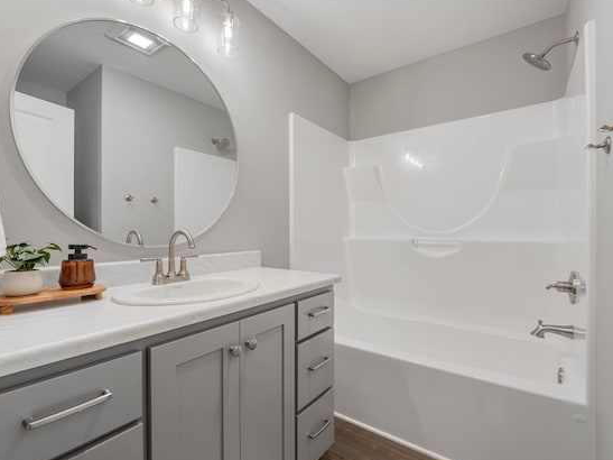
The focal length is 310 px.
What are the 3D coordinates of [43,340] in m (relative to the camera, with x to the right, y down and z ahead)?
(-0.52, 0.22, 0.60)

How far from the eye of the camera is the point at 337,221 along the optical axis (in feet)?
8.73

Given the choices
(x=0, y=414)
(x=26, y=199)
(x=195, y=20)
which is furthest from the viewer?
(x=195, y=20)

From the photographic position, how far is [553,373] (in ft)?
5.93

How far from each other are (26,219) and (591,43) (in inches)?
84.2

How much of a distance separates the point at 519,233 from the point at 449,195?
522 millimetres

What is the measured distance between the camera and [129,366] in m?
0.69

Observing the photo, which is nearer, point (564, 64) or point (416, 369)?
point (416, 369)

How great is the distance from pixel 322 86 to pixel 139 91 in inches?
61.3

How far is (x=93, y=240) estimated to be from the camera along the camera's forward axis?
45.5 inches

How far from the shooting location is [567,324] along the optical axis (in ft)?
6.01

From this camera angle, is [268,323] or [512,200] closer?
[268,323]

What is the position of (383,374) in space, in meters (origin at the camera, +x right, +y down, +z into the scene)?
(0.41, 0.76, 1.63)

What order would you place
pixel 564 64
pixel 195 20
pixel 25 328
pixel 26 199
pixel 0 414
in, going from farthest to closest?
pixel 564 64 → pixel 195 20 → pixel 26 199 → pixel 25 328 → pixel 0 414

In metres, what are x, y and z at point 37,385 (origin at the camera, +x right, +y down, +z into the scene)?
(-0.50, 0.29, 0.56)

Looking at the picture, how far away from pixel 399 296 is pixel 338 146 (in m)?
1.38

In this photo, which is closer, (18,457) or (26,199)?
(18,457)

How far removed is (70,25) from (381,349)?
77.5 inches

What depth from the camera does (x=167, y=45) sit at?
1.41 metres

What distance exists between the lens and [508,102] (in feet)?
7.20

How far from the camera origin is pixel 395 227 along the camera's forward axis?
261cm

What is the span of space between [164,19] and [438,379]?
2108 millimetres

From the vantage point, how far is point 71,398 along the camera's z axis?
1.97 feet
